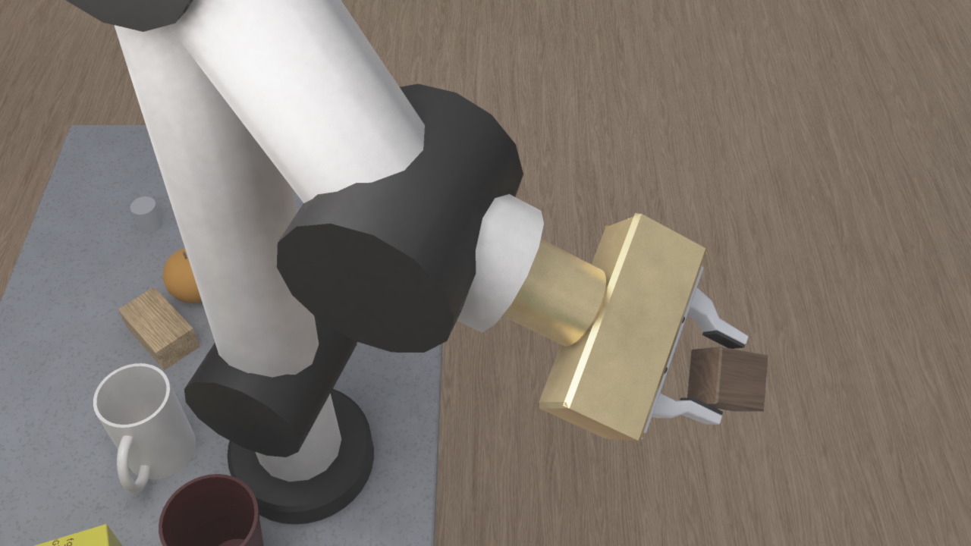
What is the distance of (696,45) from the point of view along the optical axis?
2.65m

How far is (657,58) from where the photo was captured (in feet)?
8.57

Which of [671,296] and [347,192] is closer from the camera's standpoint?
[347,192]

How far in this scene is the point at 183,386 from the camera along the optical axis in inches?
40.54

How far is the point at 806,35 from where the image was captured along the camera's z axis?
8.764ft

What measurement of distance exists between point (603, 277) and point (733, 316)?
1.56 m

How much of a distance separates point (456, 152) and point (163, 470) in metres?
0.57

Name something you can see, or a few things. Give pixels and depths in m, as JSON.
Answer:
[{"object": "block", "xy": [728, 378], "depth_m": 0.606}]

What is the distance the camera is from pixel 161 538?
81.1cm

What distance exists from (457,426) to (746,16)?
1.53 m

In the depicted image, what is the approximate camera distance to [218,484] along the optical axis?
0.85 meters

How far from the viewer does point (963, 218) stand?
224.3 cm

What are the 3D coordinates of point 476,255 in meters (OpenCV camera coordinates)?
(-0.005, -0.009, 0.538)

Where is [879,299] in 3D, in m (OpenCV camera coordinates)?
(0.853, 0.058, 2.097)

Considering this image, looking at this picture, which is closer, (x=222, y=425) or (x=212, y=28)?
(x=212, y=28)

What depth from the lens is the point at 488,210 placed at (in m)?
0.55

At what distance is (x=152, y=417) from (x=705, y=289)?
146.2 centimetres

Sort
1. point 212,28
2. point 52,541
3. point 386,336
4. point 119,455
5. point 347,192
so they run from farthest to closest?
1. point 119,455
2. point 52,541
3. point 386,336
4. point 347,192
5. point 212,28
